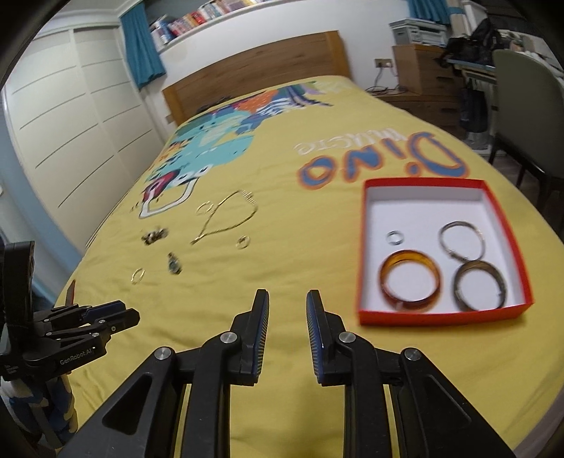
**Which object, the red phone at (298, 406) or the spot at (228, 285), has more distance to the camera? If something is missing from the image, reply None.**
None

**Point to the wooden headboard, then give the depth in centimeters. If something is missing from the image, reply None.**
(257, 67), 132.0 cm

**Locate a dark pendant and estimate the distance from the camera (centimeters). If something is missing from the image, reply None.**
(174, 263), 35.4 cm

